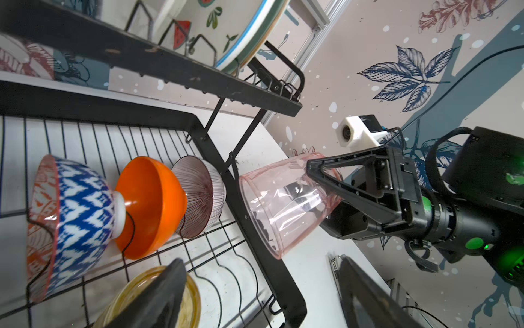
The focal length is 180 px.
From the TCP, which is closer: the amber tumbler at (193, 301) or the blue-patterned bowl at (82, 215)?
Pretty sure it's the amber tumbler.
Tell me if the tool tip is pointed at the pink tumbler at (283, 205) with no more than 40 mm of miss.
yes
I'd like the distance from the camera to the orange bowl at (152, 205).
Maybe 243 mm.
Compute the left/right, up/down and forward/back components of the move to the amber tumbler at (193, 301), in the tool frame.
Move the gripper 54 mm to the left, 75 mm down and 25 mm forward.
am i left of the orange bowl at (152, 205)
no
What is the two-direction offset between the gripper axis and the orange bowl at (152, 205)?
In the gripper's frame, pointing the fingers straight at the orange bowl at (152, 205) calls for a shift of 140 mm to the left and 71 mm down.
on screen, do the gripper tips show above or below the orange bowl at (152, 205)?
The gripper tips appear below the orange bowl at (152, 205) in the 2D image.
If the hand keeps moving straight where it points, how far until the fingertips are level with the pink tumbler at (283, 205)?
Something like 68 mm.
